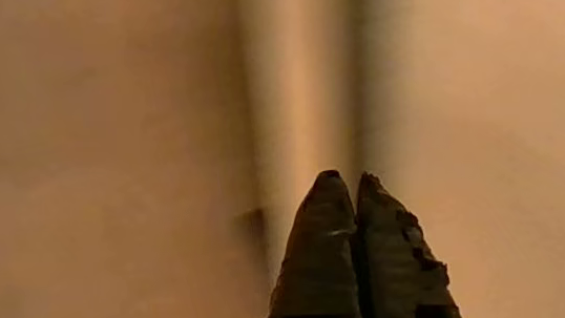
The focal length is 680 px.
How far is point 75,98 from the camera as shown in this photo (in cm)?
49.0

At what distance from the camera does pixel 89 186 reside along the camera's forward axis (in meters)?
0.526

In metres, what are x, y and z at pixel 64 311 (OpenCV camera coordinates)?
(-0.187, 0.130, 0.570)

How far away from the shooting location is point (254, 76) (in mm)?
534

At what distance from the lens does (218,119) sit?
53.7 cm

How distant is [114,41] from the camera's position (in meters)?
0.481

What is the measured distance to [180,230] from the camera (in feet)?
1.885

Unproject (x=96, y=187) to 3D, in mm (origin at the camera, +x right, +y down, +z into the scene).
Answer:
(-145, 23, 528)

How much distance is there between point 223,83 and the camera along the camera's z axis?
0.526 metres

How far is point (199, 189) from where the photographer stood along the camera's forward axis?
56.2cm

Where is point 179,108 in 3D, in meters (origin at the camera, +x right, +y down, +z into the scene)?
(-0.079, -0.037, 0.522)

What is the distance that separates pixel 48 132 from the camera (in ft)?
1.623
